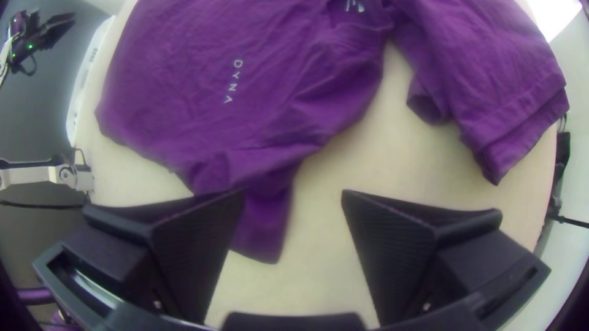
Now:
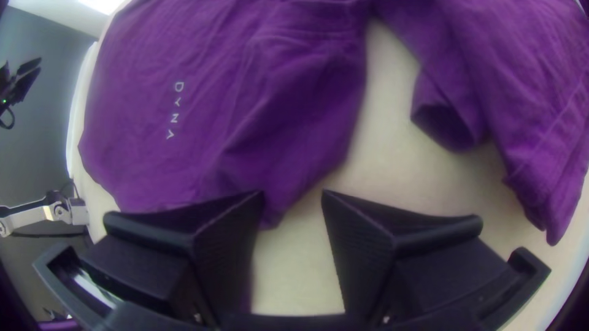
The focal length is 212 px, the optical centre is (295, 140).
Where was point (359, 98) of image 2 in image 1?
[377, 87]
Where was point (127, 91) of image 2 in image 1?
[172, 62]
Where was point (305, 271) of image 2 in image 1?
[333, 201]
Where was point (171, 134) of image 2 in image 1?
[229, 99]
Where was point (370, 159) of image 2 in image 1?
[380, 124]
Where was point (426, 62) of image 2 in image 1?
[418, 70]
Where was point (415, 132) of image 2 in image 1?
[408, 112]
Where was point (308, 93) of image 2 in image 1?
[349, 79]
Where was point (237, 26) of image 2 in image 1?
[293, 27]
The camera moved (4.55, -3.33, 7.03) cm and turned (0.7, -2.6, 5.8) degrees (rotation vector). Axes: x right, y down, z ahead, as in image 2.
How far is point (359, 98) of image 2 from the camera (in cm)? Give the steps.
In image 1: (377, 87)
Lens distortion: too large to triangulate
Depth by eye ≈ 12.0 cm
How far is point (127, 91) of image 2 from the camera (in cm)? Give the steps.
In image 1: (172, 62)
Lens distortion: too large to triangulate
Depth by eye ≈ 23.3 cm
